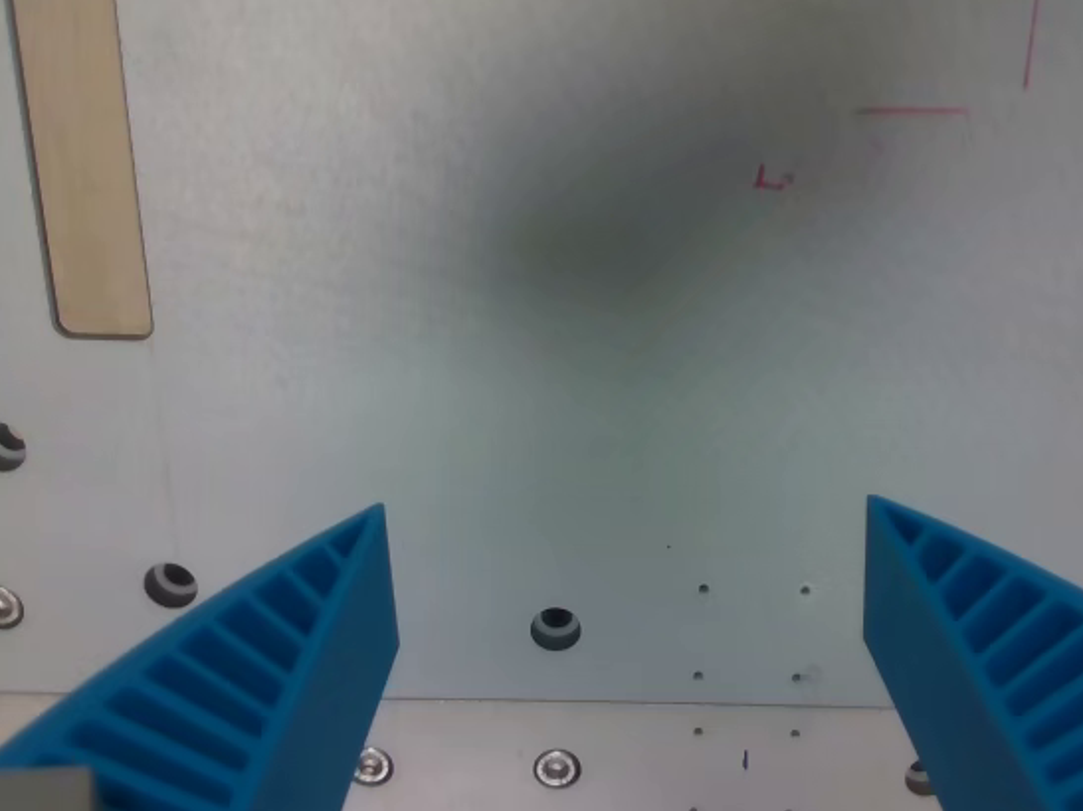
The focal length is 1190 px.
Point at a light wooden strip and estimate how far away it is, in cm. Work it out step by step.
Location: (84, 145)
Endpoints: (30, 153), (129, 142)
Span in pixels = sqrt((129 - 30)^2 + (153 - 142)^2) = 100 px
Real span: about 3.0 cm
Distance = focal length * real span / span in pixels = 1190 * 3.0 / 100 = 35.7 cm
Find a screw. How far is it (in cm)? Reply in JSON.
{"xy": [555, 770], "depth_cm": 43.8}
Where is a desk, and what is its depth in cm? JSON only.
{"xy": [569, 392], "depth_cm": 39.4}
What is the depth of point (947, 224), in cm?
37.5
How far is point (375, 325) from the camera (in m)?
0.384
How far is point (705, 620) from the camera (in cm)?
42.5
